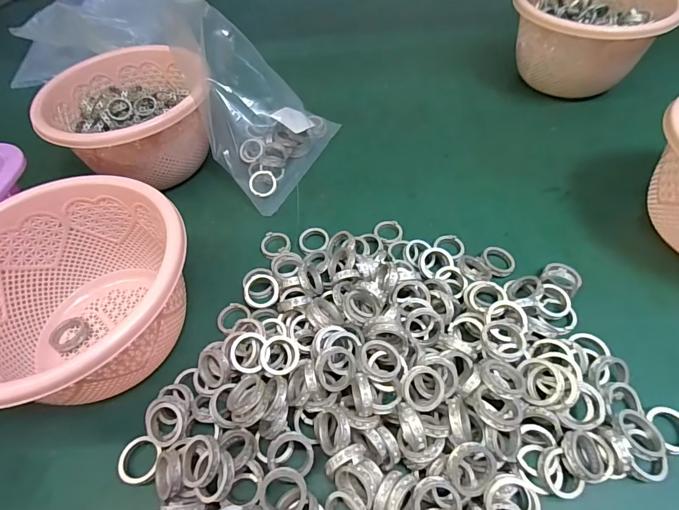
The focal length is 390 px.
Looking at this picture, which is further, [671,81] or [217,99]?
[671,81]

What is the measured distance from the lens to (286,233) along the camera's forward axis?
337 mm

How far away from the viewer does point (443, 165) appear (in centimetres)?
38.1

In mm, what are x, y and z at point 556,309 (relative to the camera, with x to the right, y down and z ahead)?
(152, 38, 280)

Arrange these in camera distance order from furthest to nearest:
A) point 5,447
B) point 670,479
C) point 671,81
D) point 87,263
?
point 671,81 > point 87,263 > point 5,447 > point 670,479

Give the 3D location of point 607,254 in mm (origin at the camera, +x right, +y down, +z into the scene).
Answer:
(204, -1, 304)

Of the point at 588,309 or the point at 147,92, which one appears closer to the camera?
the point at 588,309

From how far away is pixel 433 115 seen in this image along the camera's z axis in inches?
16.83

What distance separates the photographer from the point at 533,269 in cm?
30.1

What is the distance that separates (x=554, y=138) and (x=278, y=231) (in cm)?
29.0

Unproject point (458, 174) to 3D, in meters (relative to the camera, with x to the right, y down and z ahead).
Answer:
(0.112, -0.077, 0.373)

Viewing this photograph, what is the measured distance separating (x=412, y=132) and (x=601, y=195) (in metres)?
0.182

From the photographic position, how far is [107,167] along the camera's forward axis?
33.4cm

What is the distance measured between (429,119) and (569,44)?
0.474 feet

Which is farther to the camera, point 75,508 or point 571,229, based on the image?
point 571,229

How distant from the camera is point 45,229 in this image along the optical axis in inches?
10.87

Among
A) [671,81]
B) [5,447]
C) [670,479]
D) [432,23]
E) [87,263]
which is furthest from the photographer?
[432,23]

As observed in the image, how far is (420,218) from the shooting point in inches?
13.50

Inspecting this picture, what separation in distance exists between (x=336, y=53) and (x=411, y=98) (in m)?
0.163

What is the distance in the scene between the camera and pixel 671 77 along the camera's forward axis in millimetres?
429

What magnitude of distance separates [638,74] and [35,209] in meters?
0.604

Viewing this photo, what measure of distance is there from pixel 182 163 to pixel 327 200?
14.2cm

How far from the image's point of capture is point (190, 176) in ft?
1.271
